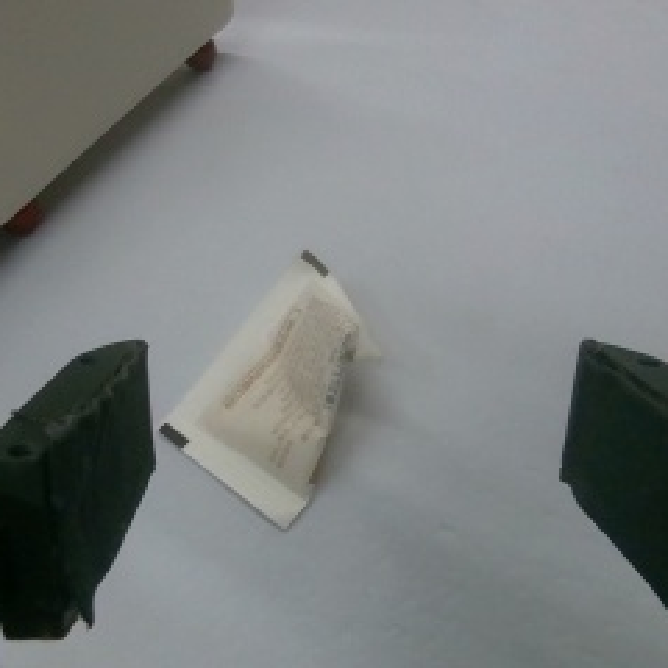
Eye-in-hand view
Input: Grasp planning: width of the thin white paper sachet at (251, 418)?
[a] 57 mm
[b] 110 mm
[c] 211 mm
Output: a
